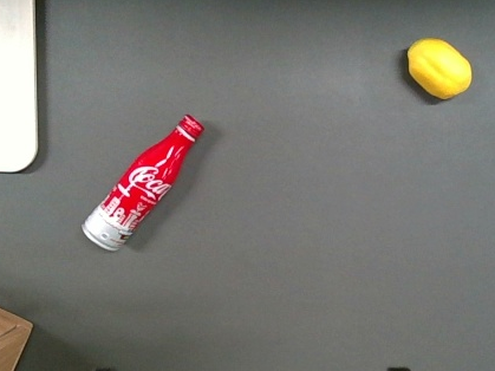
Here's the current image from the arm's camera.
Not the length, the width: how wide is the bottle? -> The bottle: about 0.048 m.
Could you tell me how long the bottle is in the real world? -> Maybe 0.184 m.
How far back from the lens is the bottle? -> The depth is 0.522 m.
